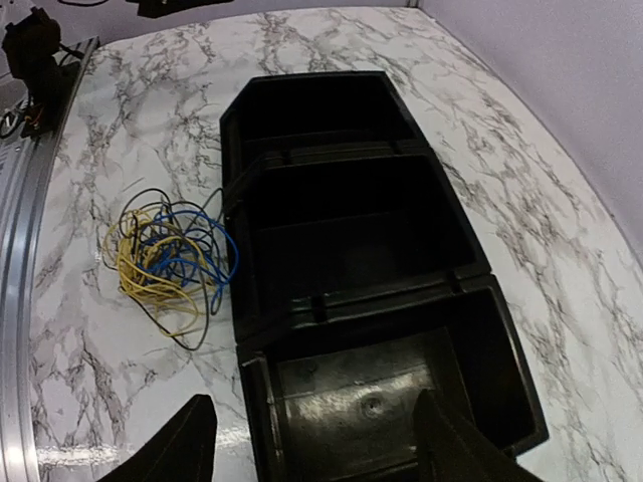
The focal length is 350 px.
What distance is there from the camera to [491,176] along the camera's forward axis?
37.4cm

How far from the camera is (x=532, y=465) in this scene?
0.21 metres

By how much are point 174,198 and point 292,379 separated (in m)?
0.21

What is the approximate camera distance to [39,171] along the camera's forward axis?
0.35m

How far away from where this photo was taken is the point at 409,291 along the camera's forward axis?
0.21 metres

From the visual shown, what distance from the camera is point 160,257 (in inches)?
9.86

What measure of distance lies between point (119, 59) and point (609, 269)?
0.80 meters

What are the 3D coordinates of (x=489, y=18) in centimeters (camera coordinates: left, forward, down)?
(-33.2, 50.4, -41.3)

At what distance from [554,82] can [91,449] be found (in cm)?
73.2

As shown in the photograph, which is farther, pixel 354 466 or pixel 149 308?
pixel 149 308

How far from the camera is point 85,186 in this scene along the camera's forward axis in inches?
13.20

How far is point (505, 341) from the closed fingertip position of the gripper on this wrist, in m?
0.16

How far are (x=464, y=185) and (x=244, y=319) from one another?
279 mm

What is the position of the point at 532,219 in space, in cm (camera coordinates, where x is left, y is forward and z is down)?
(-25.3, 34.4, -2.2)

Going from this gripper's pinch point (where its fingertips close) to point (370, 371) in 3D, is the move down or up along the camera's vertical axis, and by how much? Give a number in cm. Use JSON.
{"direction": "down", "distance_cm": 5.0}

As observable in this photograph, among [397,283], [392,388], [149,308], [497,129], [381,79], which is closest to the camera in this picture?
[397,283]

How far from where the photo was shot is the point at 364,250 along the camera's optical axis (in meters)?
0.31

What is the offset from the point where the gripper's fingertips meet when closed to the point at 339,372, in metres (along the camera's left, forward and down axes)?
(-0.018, 0.156, 0.049)

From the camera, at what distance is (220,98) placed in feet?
1.38

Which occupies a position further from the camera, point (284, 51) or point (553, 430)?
point (284, 51)

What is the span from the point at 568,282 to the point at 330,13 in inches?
24.52

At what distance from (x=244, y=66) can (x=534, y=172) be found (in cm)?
43.4

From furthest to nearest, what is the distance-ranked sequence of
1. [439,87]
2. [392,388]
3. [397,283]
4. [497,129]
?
[439,87]
[497,129]
[392,388]
[397,283]

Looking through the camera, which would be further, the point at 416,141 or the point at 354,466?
the point at 416,141

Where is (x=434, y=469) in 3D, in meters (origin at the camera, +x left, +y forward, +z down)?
(-0.034, 0.078, 0.064)

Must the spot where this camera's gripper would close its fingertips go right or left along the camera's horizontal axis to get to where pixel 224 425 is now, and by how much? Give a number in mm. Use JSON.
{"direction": "left", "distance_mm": 67}

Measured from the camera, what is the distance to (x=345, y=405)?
237mm
